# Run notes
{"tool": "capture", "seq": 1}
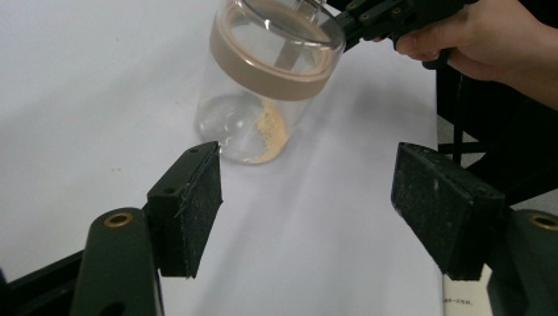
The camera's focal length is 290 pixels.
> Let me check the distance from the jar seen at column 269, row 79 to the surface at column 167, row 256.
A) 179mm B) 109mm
B)
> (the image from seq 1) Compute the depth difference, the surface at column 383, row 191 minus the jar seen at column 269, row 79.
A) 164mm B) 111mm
B)
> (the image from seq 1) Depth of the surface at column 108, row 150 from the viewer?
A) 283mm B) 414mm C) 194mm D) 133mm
C)
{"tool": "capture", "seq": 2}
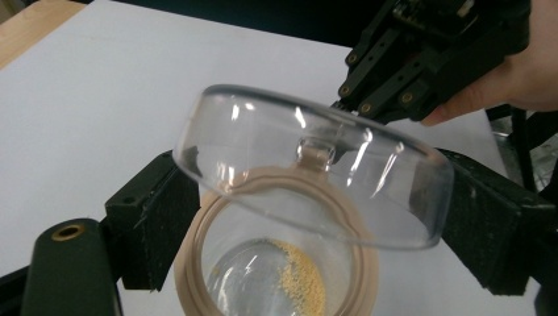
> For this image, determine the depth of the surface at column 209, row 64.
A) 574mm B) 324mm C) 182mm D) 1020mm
B)
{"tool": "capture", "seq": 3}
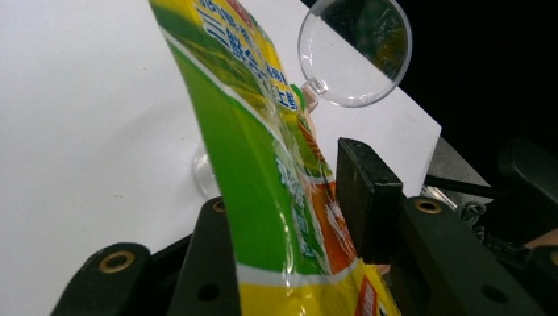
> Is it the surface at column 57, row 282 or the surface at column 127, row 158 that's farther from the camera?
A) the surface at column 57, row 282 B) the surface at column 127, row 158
B)
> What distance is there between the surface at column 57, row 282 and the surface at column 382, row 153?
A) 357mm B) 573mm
A)
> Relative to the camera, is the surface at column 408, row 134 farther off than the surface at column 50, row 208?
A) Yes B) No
A)
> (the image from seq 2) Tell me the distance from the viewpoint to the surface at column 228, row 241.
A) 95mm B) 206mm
B)
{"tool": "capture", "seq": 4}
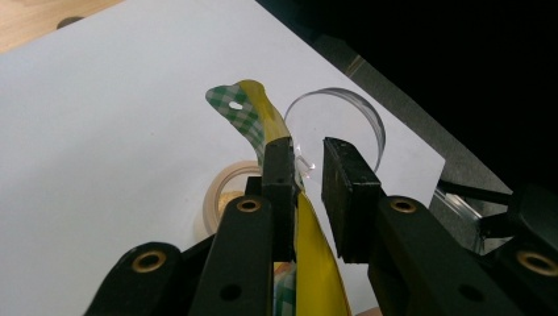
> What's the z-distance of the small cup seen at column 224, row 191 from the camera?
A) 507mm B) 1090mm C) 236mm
C)
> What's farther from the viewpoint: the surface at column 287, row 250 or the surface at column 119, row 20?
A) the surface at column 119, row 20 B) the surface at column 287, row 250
A)
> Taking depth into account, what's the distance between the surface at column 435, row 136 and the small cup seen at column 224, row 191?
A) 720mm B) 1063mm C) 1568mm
C)
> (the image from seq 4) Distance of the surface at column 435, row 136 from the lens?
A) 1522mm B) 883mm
A)
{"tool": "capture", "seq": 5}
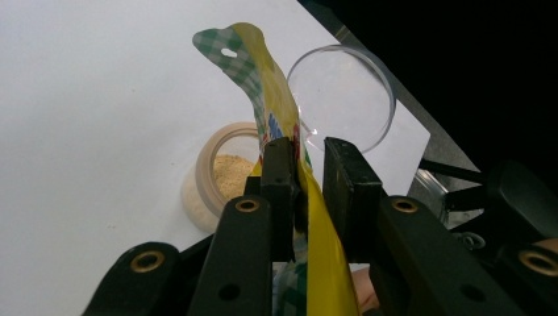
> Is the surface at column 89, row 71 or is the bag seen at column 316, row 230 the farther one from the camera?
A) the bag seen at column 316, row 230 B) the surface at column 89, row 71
B)
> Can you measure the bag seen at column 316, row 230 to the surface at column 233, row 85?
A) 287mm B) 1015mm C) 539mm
A)
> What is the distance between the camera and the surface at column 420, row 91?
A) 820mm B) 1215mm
B)
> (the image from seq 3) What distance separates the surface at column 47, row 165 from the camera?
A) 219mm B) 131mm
A)
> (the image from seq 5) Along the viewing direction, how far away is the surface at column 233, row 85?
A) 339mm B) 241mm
A)
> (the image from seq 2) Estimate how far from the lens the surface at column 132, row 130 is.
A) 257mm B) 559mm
A)
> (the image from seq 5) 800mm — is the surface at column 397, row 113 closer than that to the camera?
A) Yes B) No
A)
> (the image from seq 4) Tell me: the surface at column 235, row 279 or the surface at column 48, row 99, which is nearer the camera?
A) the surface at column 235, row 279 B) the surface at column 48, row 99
A)
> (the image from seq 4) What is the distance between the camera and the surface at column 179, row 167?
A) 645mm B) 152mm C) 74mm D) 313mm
D)
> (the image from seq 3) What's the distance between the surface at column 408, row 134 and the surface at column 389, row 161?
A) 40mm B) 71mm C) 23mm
B)
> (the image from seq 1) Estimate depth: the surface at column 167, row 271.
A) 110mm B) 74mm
B)
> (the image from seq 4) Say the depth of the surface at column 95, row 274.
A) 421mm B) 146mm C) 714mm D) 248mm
D)
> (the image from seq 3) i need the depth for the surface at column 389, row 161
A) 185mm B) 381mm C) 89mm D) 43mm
B)
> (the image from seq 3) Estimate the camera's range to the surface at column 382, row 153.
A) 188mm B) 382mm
B)
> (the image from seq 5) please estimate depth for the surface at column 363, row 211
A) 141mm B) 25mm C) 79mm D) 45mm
C)
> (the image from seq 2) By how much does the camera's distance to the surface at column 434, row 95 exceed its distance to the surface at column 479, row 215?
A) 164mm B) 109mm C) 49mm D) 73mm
D)
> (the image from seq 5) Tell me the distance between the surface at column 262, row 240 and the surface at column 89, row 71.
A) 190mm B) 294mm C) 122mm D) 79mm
B)
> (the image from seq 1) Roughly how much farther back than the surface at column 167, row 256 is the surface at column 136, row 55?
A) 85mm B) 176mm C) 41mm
B)
